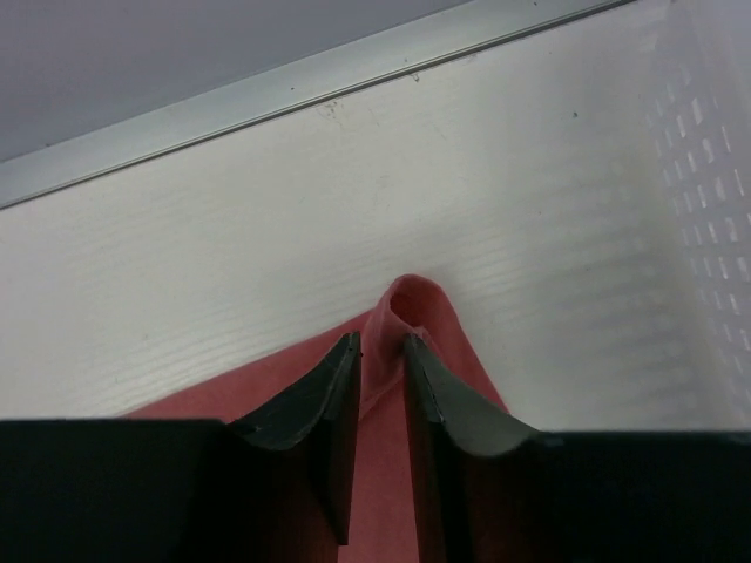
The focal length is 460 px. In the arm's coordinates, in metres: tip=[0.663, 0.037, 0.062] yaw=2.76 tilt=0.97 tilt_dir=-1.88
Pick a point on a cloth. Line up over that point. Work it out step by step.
Cloth: at (415, 305)
Spot straight below the gripper: (386, 342)
Gap right in the picture ≈ 0.011 m
Gap up in the picture ≈ 0.014 m
Picture right, in the arm's axes = (cos(yaw), sin(yaw)) = (cos(2.76), sin(2.76)) = (-0.928, 0.372)
Picture up, in the arm's axes = (-sin(yaw), cos(yaw)) = (-0.372, -0.928)
Move = gap right × picture right + gap up × picture up = 0.011 × (-0.928, 0.372) + 0.014 × (-0.372, -0.928) = (-0.015, -0.009) m
Goal = tip + move = (0.663, 0.037) + (-0.015, -0.009) = (0.648, 0.028) m
Distance to move = √((-0.015)² + (-0.009)²) = 0.017 m
Lined up before moving (within 0.02 m)? 0.017 < 0.02, so yes
